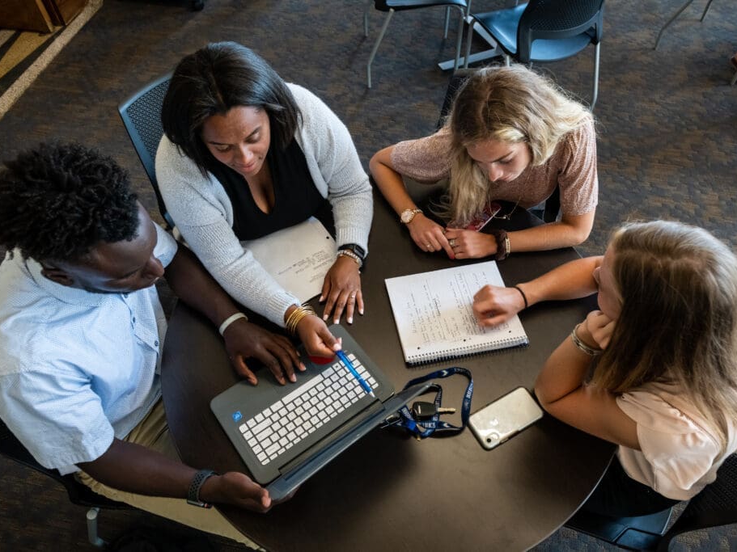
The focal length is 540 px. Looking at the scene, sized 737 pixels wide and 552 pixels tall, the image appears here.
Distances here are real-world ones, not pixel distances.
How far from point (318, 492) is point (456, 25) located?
3095mm

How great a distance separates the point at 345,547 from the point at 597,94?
275 centimetres

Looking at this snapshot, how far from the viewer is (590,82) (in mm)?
2976

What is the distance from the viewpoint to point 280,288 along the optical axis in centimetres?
127

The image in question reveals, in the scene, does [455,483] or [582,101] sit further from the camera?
[582,101]

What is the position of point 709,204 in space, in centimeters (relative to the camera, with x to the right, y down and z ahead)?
(158, -33, 246)

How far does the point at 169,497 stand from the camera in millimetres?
1129

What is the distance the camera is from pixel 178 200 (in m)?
1.26

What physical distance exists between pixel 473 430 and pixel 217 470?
1.67 ft

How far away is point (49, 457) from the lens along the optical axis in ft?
3.28

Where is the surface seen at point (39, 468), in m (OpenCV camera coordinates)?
(-0.67, 0.39, 1.12)

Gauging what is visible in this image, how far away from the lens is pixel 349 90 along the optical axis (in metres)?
2.98

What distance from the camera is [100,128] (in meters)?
2.83

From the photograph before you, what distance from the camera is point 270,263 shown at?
138 centimetres

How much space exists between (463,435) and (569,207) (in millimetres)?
672

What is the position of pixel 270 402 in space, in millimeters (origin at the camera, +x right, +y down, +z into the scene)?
(-200, 259, 1109)

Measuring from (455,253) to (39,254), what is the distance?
0.88 m

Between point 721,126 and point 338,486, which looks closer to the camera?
point 338,486

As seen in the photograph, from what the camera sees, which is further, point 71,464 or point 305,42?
point 305,42

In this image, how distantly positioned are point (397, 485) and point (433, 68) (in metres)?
2.63

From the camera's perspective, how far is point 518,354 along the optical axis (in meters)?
1.19
